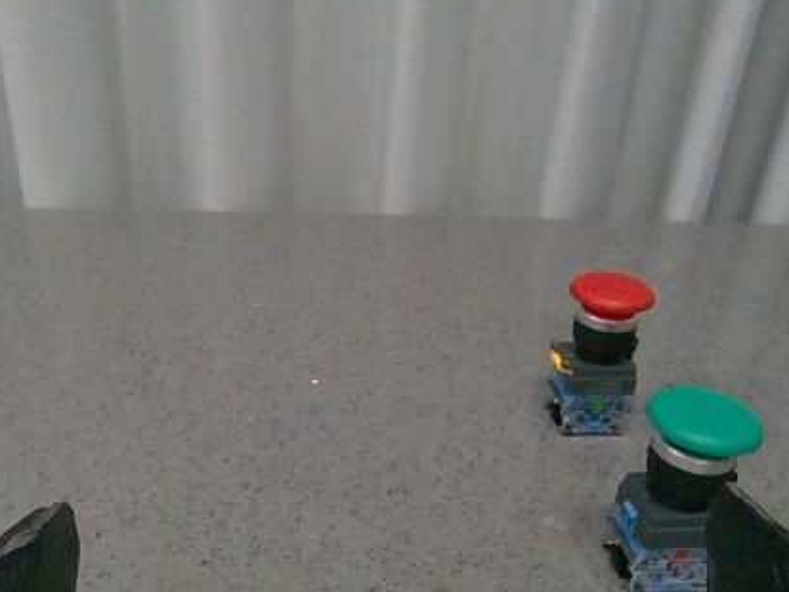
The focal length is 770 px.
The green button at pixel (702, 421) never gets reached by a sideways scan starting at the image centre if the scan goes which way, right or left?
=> Left
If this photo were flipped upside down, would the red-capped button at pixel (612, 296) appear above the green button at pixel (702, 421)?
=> No
